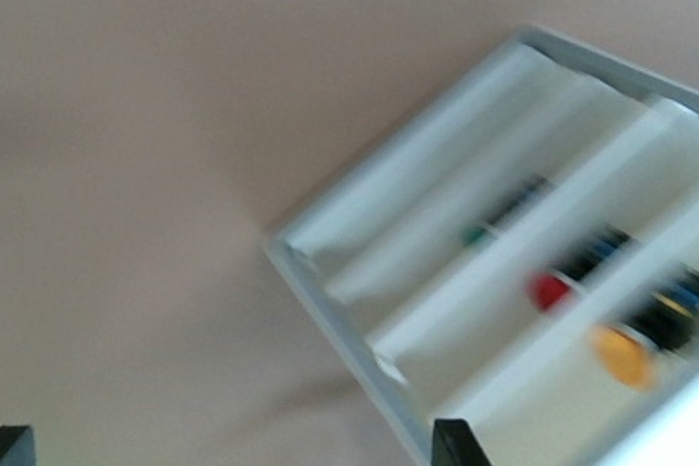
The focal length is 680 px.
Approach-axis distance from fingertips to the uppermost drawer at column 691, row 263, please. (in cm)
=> 24.0 cm.
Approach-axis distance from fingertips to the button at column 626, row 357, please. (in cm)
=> 22.2 cm.
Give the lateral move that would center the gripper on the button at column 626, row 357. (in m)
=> Right by 0.212 m.
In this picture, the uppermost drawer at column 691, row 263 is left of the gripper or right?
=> Right.
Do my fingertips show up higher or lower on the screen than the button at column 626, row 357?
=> Lower.
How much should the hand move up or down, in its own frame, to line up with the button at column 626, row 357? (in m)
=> Down by 0.059 m.
